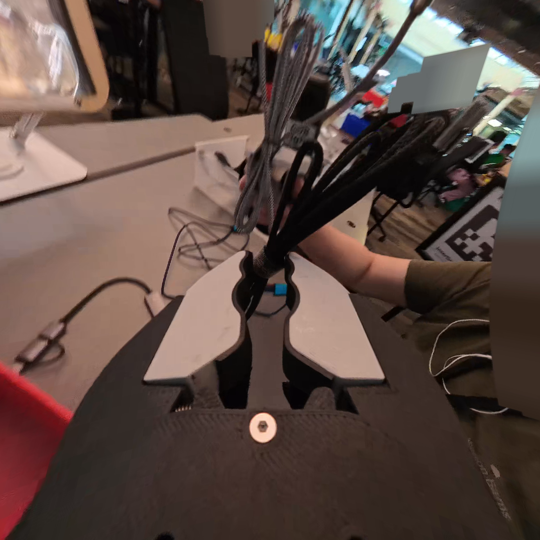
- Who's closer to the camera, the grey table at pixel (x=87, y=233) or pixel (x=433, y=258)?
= grey table at pixel (x=87, y=233)
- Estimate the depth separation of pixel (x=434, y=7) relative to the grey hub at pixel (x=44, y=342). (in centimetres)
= 405.9
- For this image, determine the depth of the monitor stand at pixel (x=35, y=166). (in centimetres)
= 40.3
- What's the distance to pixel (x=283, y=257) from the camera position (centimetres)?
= 13.1
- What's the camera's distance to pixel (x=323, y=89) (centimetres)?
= 26.6
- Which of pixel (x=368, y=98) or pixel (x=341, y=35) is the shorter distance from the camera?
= pixel (x=368, y=98)
